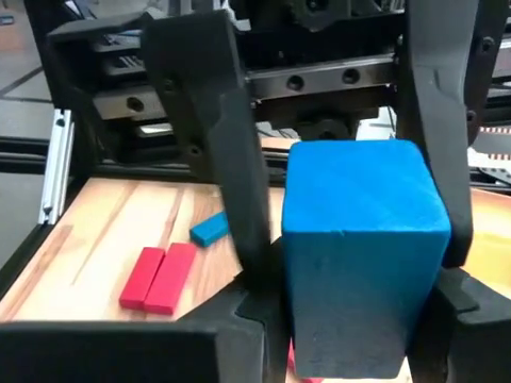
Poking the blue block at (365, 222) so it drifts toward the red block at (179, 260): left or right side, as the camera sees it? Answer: right
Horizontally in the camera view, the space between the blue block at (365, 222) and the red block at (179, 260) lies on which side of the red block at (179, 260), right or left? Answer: right
